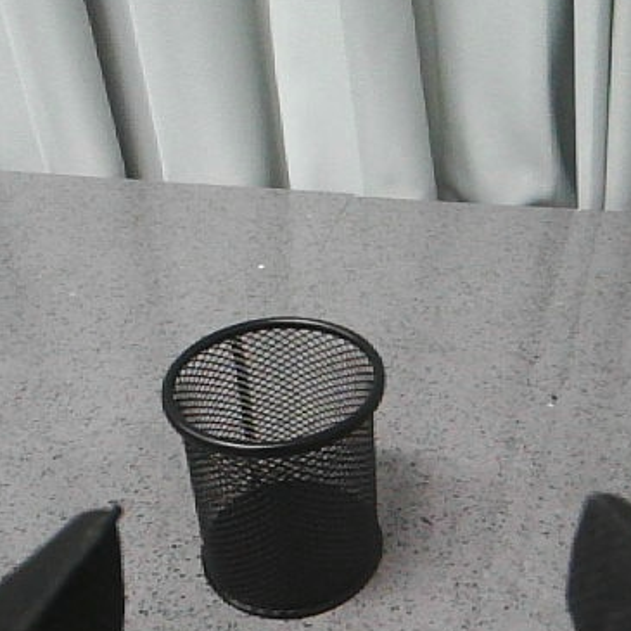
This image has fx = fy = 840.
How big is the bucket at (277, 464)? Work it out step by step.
Actual size ≈ 12.7 cm
Opposite edges: (273, 318), (273, 618)
Size in pixels = 618 − 318 = 300 px
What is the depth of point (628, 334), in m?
0.521
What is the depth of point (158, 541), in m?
0.395
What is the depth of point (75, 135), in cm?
73.8
